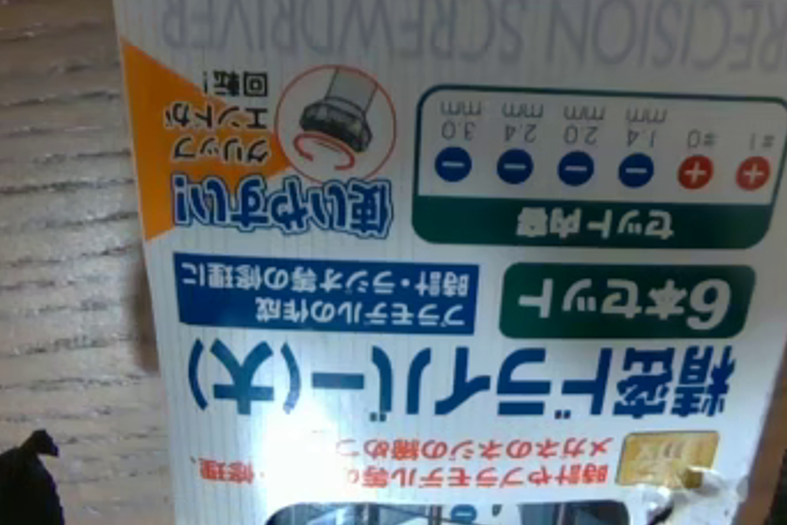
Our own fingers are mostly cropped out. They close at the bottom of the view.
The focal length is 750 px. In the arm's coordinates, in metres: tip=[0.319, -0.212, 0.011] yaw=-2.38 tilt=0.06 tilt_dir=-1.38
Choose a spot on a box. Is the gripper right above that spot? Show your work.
Box: at (488, 100)
Spot straight below the gripper: (406, 510)
Offset right in the picture ≈ 0.007 m
Offset up in the picture ≈ 0.053 m
Picture right, in the arm's axes = (cos(yaw), sin(yaw)) = (cos(-2.38), sin(-2.38)) = (-0.724, -0.690)
Picture up, in the arm's axes = (-sin(yaw), cos(yaw)) = (0.690, -0.724)
Move = offset right · picture right + offset up · picture up = 0.007 · (-0.724, -0.690) + 0.053 · (0.690, -0.724) = (0.032, -0.043) m
New position = tip + move = (0.319, -0.212) + (0.032, -0.043) = (0.351, -0.255) m
Distance to move = √(0.032² + (-0.043)²) = 0.054 m
Lined up (within 0.02 m)? 0.054 ≥ 0.02, so no
